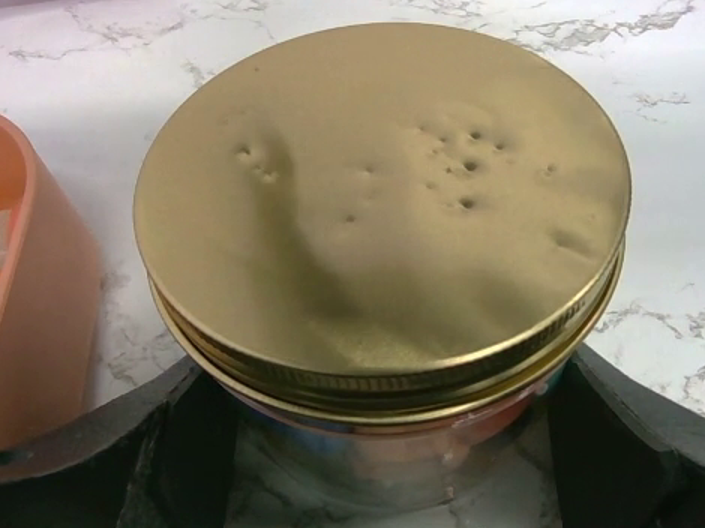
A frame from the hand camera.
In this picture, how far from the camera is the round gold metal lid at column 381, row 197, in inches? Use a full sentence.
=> The camera sees the round gold metal lid at column 381, row 197 at a depth of 3.7 inches.
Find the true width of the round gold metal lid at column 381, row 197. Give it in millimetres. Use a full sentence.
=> The real width of the round gold metal lid at column 381, row 197 is roughly 78 millimetres.
